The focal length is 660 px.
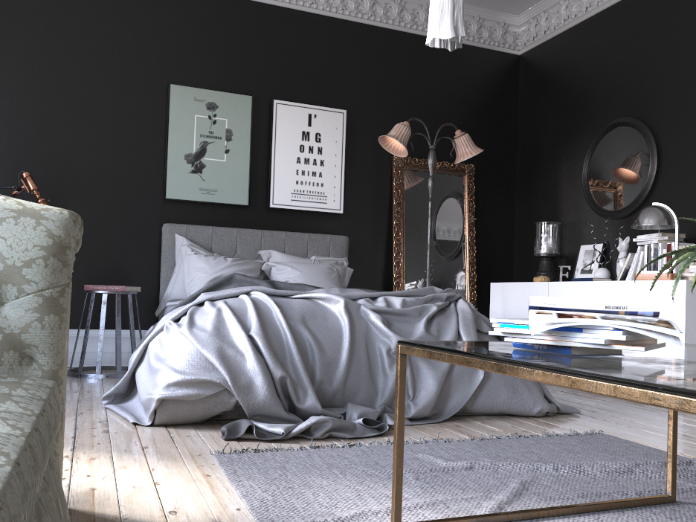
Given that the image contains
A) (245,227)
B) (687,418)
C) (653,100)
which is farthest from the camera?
(245,227)

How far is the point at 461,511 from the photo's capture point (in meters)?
2.10

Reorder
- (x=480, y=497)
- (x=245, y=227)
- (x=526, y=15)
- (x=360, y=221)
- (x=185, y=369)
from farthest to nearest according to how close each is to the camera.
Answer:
(x=526, y=15)
(x=360, y=221)
(x=245, y=227)
(x=185, y=369)
(x=480, y=497)

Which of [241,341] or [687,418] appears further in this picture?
[687,418]

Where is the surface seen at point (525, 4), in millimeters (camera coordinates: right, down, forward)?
(1913, -2767, 7163)

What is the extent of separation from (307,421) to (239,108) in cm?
399

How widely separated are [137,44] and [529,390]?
15.1 feet

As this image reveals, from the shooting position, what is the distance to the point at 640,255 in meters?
5.30

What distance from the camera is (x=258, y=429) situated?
3237 mm

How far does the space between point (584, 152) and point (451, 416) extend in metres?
3.71

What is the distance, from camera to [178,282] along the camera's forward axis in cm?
575

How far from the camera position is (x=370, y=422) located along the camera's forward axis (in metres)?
3.32

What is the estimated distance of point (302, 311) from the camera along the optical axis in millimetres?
3783

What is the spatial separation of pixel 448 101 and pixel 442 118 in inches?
8.3

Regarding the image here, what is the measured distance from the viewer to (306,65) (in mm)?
6660

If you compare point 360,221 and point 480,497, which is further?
point 360,221

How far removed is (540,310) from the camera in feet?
5.25

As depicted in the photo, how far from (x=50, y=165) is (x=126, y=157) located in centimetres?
63

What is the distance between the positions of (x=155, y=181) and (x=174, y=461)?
3.90 metres

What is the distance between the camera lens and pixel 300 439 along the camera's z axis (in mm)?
3124

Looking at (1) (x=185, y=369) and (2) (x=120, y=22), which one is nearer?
(1) (x=185, y=369)

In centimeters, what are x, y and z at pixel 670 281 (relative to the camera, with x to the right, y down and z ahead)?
(228, 14, 461)

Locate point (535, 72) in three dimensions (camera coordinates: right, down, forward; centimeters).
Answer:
(207, -208, 731)
